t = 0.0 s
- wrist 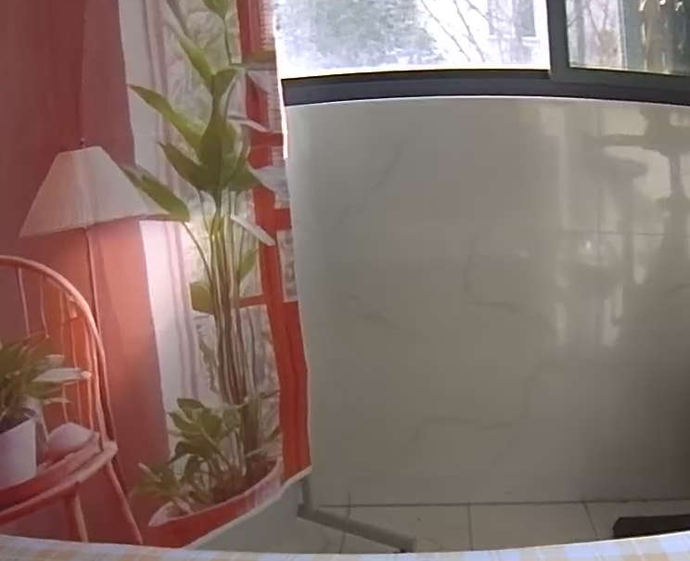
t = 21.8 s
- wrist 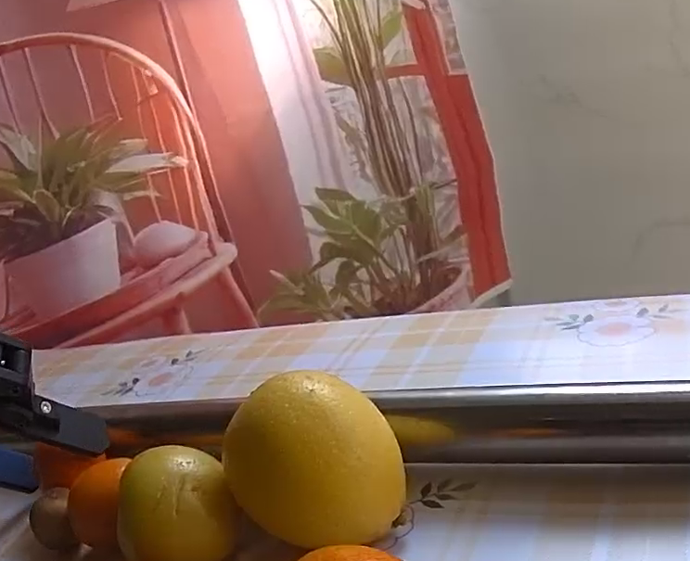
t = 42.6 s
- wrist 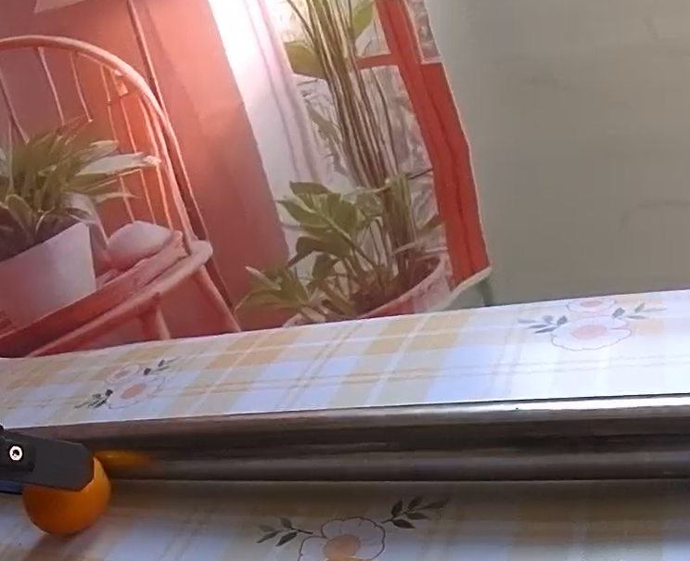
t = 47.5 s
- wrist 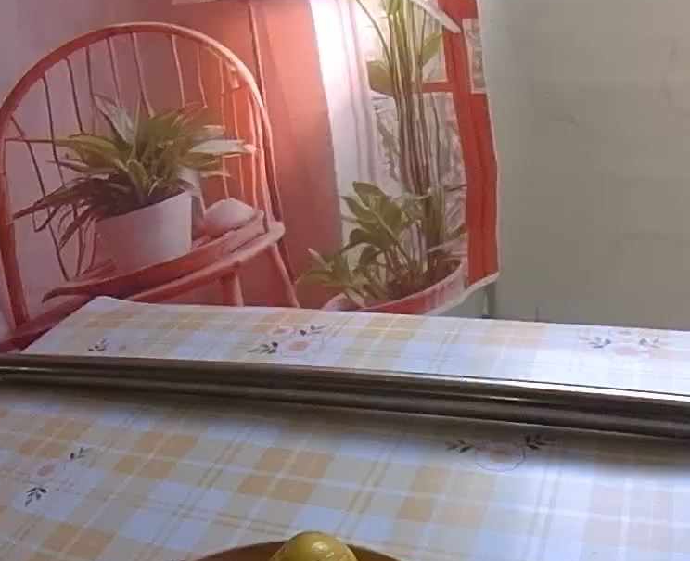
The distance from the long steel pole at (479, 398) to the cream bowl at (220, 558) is nineteen centimetres.
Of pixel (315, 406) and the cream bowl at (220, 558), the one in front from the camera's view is the cream bowl at (220, 558).
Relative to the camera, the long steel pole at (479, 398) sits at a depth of forty-three centimetres.
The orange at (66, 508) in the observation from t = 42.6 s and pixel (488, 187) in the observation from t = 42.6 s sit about one hundred eleven centimetres from each other.
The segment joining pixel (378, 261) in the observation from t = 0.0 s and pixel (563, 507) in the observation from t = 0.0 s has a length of seventy-five centimetres.
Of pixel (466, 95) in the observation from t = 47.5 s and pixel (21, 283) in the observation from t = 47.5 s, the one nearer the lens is pixel (21, 283) in the observation from t = 47.5 s.
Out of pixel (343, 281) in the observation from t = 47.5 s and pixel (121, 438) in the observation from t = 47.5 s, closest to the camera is pixel (121, 438) in the observation from t = 47.5 s.
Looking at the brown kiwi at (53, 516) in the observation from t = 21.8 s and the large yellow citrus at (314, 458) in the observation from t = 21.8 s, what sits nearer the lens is the large yellow citrus.
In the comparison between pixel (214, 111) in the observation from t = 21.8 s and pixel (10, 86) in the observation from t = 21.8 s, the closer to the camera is pixel (10, 86) in the observation from t = 21.8 s.
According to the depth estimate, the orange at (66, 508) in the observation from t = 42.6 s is twenty-six centimetres from the camera.
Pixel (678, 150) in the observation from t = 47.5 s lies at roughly one hundred thirty centimetres from the camera.
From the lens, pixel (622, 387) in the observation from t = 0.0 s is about one hundred fifty-three centimetres away.
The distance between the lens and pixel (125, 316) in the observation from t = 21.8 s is eighty-one centimetres.
